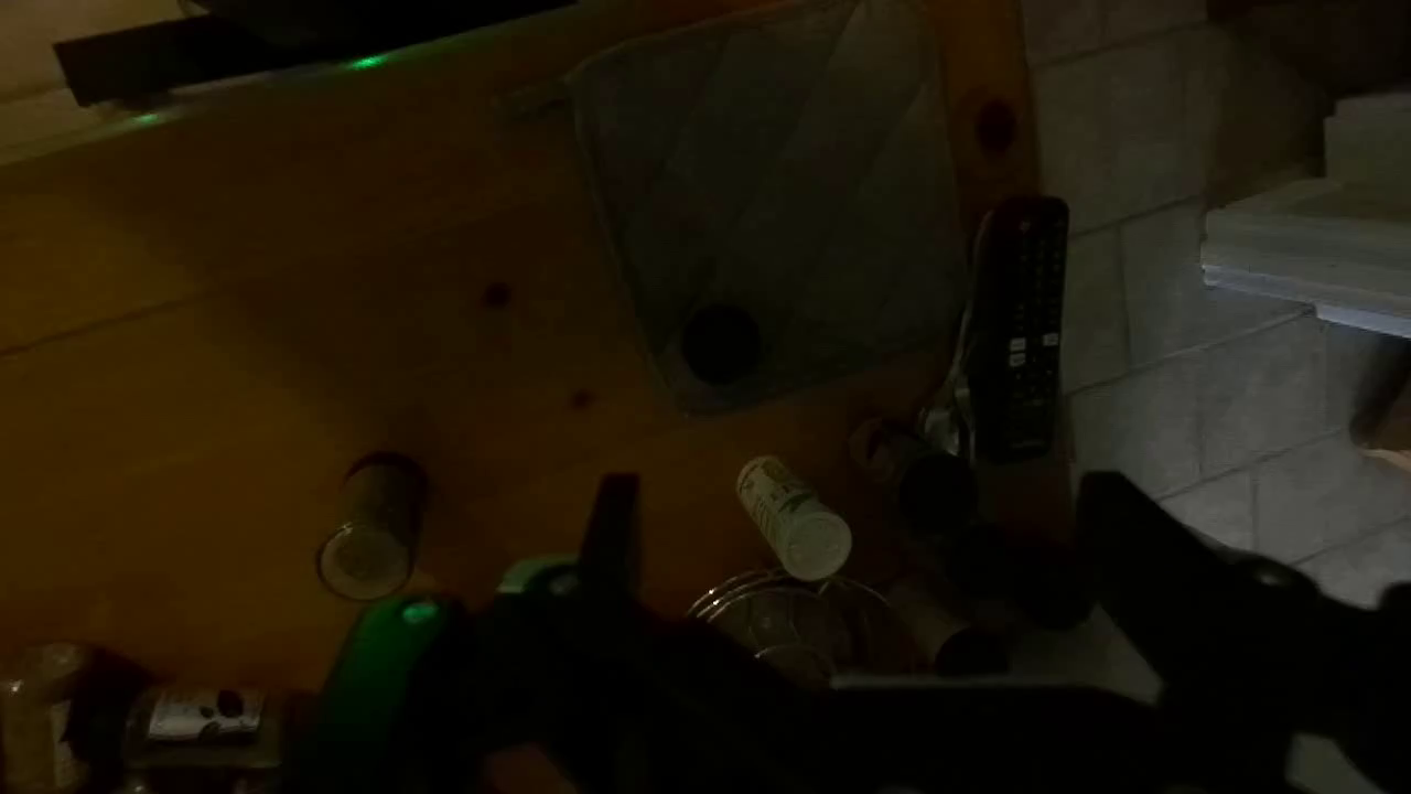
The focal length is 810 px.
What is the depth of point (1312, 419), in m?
1.909
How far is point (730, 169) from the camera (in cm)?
45.2
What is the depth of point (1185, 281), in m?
1.710
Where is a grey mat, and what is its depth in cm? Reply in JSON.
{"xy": [772, 211], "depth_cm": 46.6}
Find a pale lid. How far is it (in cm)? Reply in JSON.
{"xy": [818, 547], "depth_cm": 44.9}
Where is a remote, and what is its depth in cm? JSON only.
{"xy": [1021, 331], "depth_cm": 52.7}
